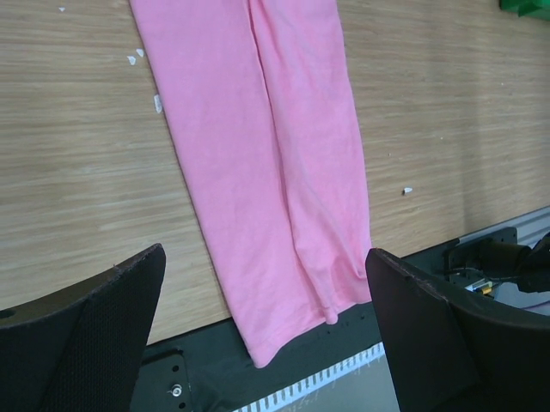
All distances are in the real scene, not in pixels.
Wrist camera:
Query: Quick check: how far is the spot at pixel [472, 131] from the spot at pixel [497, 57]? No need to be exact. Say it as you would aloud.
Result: five inches
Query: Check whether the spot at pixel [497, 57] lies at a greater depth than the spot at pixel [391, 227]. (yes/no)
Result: yes
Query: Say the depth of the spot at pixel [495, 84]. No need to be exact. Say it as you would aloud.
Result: twenty-two inches
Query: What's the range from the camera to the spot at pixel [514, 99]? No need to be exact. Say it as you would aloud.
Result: twenty-three inches
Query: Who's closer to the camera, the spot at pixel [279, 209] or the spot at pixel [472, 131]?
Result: the spot at pixel [279, 209]
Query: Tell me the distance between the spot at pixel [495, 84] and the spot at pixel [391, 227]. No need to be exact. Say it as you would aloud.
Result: thirteen inches
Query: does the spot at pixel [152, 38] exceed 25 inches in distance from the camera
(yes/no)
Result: no
